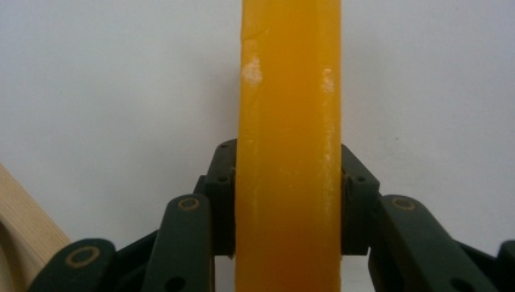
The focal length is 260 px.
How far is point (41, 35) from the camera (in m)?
0.141
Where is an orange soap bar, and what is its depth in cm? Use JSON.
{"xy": [288, 159], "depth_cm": 7.3}
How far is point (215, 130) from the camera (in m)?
0.141
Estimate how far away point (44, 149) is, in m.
0.139
